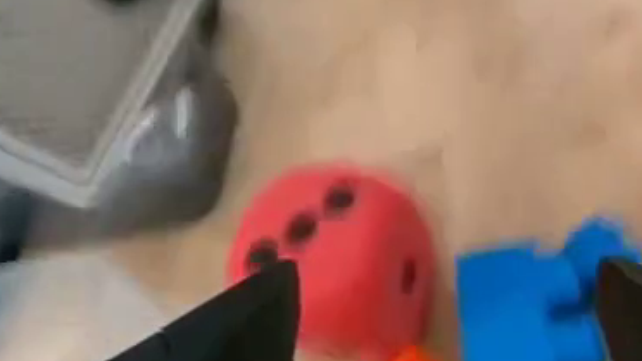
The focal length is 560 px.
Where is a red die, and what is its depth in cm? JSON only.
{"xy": [332, 218], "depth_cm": 25.6}
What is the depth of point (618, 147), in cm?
31.9
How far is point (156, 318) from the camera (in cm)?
29.8
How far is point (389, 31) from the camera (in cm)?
44.7
